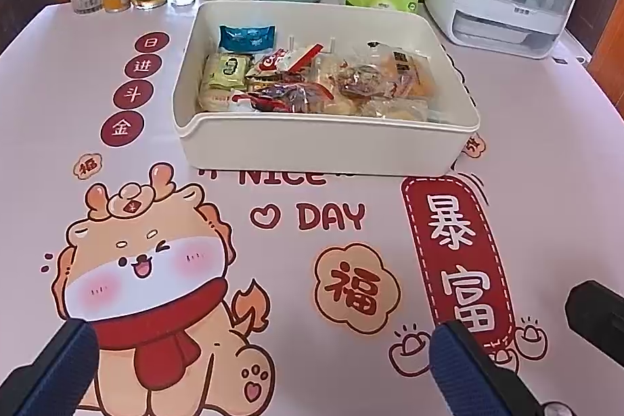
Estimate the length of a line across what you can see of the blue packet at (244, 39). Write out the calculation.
Real span ~ 7.6 cm
Endpoints: (219, 39), (275, 39)
Span in the image = 275 - 219 = 56 px
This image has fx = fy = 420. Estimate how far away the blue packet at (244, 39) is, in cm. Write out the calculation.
Depth = focal length * real span / span in the image = 420 * 7.6 / 56 = 57.0 cm
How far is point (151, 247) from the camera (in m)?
0.387
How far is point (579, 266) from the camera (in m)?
0.371
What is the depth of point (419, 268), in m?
0.376
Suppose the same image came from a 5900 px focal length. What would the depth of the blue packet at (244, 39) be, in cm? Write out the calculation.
Depth = focal length * real span / span in the image = 5900 * 7.6 / 56 = 800.7 cm
